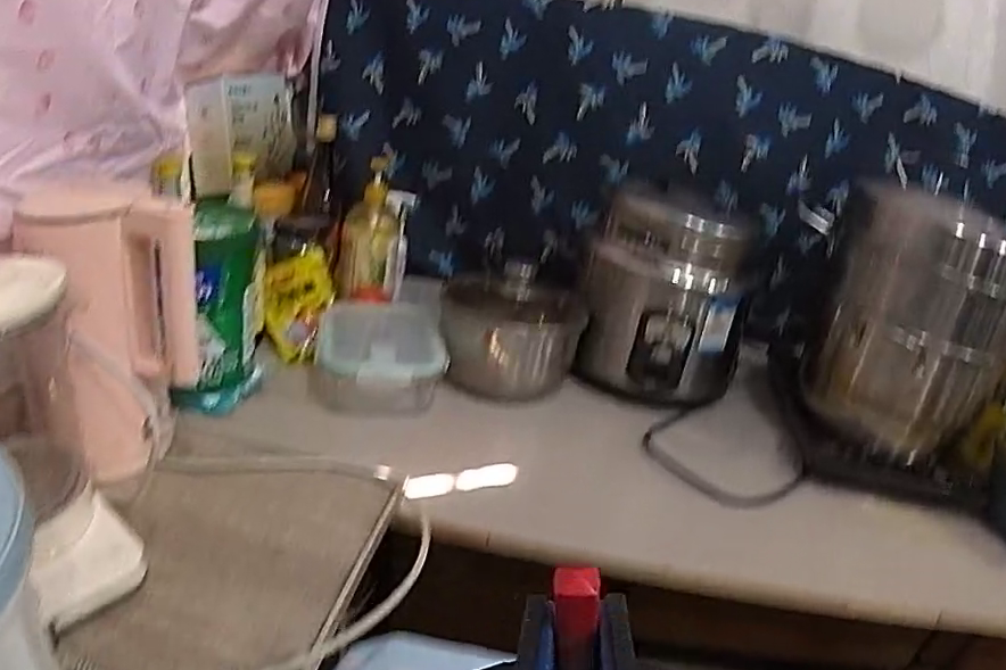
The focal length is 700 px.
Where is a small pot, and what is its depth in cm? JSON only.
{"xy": [506, 328], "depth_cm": 80.3}
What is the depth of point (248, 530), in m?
0.519
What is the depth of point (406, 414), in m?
0.779
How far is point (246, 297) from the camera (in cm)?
67.4
